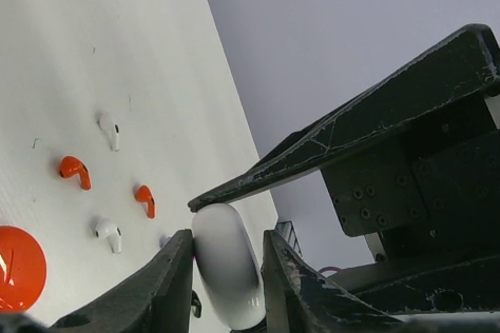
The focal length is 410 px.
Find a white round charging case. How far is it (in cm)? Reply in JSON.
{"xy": [229, 283], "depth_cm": 14.0}
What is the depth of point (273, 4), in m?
0.736
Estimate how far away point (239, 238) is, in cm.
14.3
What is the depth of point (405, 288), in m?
0.147
